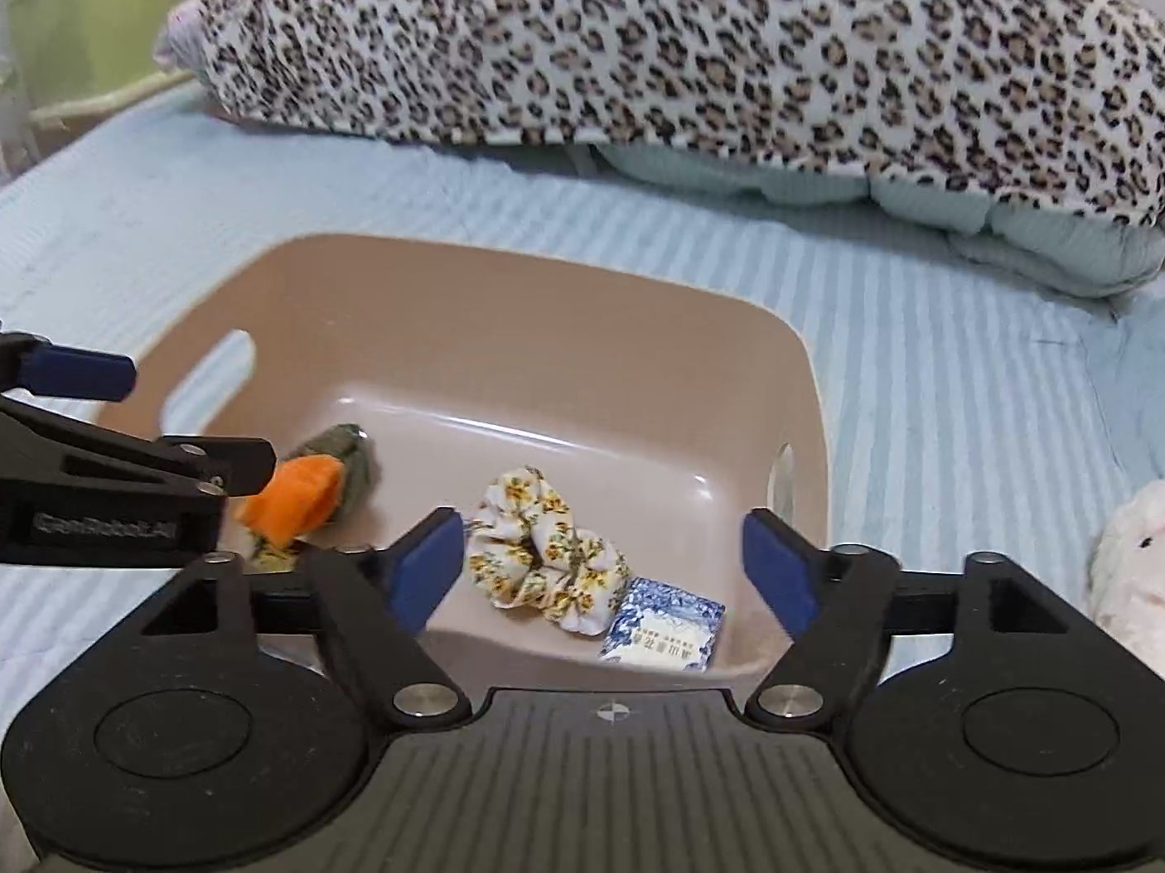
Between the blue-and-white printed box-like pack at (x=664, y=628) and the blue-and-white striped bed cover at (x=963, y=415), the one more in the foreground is the blue-and-white printed box-like pack.
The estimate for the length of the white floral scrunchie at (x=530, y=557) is 8 cm.
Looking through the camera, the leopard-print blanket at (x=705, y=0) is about 50 cm away.
